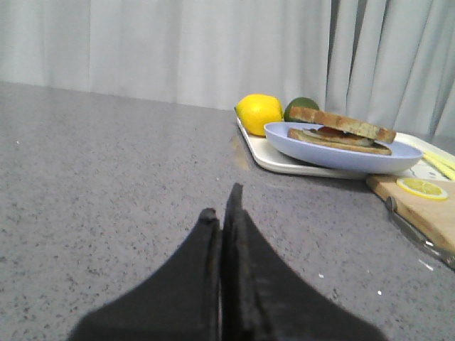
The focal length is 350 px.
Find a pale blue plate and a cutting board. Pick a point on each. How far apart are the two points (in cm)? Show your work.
Pale blue plate: pixel (379, 161), depth ≈ 42.0 cm
Cutting board: pixel (431, 216), depth ≈ 36.1 cm
Offset across the image ≈ 6.1 cm
Depth offset = 42.0 − 36.1 = 5.9 cm
Total distance = √(offset across the image² + depth offset²) = √(6.1² + 5.9²) = 8.5 cm
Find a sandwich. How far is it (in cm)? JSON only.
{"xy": [345, 133], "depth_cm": 50.8}
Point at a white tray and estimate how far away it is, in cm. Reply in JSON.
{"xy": [272, 160], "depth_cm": 50.3}
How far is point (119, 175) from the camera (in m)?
0.392
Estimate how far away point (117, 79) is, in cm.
74.5
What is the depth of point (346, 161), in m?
0.425
